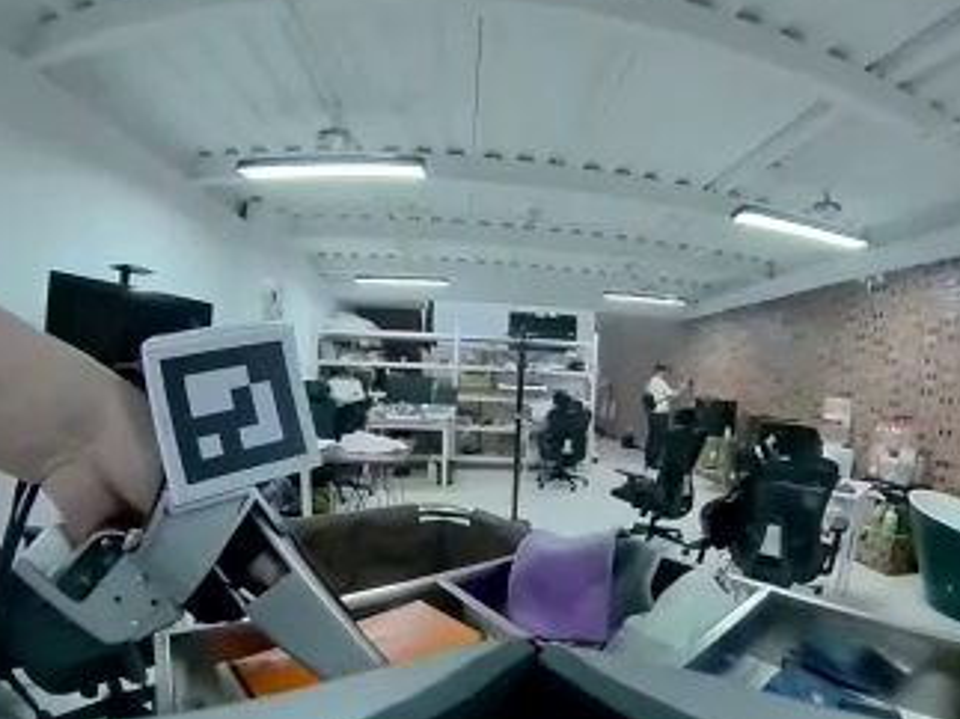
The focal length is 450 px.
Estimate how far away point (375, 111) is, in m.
2.339
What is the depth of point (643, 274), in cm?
473.5
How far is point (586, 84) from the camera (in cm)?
206.9
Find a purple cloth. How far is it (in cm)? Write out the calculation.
Location: (560, 574)
Endpoints: (511, 580), (611, 587)
Apparent span = sqrt((611 - 511)^2 + (587 - 580)^2) = 100 px
True span ≈ 9.2 cm
Distance = focal length * true span / apparent span = 450 * 9.2 / 100 = 41.4 cm
